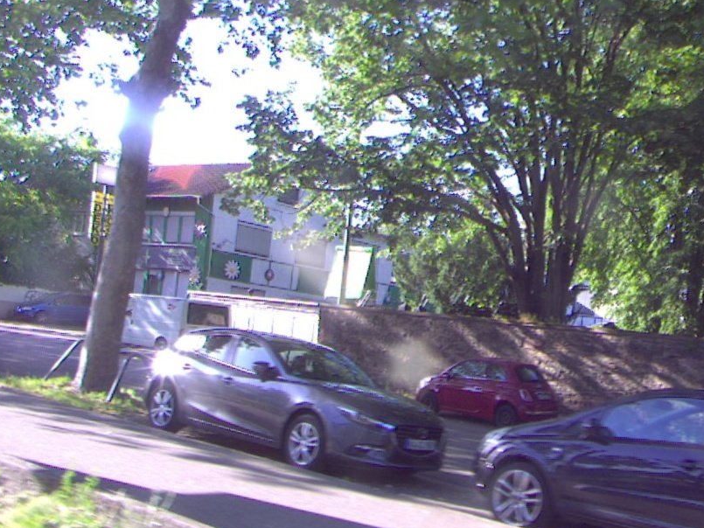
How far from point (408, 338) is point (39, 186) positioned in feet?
96.7

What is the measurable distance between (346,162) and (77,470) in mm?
17691

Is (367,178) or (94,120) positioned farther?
(367,178)

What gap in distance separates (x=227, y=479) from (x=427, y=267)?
22704mm

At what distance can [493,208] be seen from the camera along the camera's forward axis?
80.0 feet

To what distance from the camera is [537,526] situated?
23.1 feet

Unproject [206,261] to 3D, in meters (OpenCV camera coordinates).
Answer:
(-6.74, 0.01, 43.79)

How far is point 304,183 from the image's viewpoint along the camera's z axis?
25.1 meters

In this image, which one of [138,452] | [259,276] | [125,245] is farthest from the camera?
[259,276]

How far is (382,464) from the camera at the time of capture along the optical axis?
9105mm

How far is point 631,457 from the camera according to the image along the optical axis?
21.7 ft

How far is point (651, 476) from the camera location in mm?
6389

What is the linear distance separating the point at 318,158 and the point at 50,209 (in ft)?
117

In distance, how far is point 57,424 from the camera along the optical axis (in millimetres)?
9736

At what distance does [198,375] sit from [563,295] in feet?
48.3

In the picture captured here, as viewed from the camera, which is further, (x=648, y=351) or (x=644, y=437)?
(x=648, y=351)

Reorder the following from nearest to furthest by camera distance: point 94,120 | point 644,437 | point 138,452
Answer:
1. point 644,437
2. point 138,452
3. point 94,120

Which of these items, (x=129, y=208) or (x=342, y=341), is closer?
(x=129, y=208)

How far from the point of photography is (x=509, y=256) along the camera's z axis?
28.8 m

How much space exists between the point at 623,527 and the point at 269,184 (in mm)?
17925

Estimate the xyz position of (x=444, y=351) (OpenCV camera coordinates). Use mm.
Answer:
(2523, 2272, 23348)

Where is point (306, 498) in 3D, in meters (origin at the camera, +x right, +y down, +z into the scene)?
(-0.36, 1.81, 6.93)

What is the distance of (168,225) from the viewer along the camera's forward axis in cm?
4634
